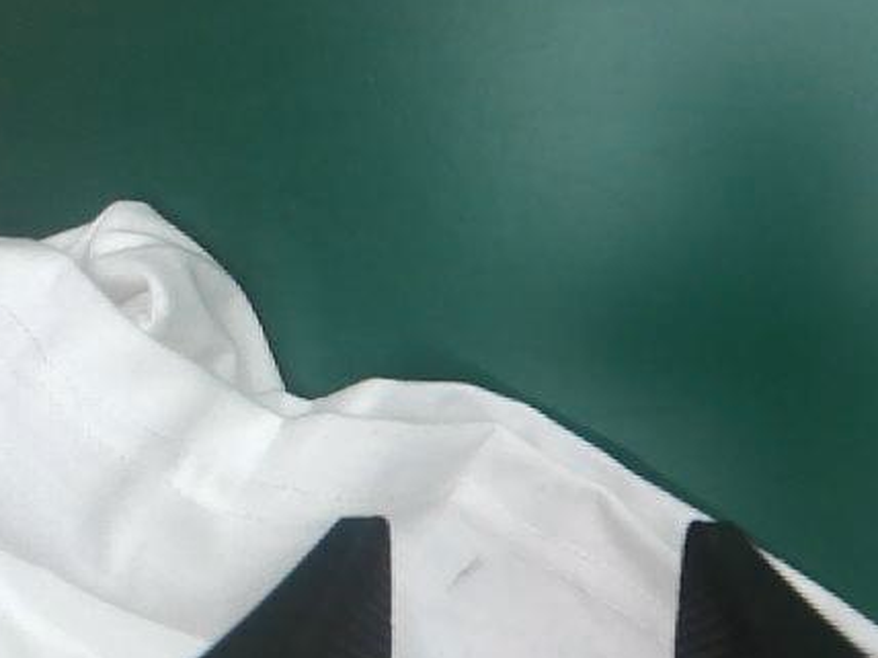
Find the left/right offset of the shirt seen at x=74, y=478 relative to the tips of the gripper. Answer in cm. Return JSON. Use signs: + is left.
=> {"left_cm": 9.7}
How much more forward travel do the fingers need to be level with the shirt seen at x=74, y=478 in cm? Return JSON.
=> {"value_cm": 8.9}
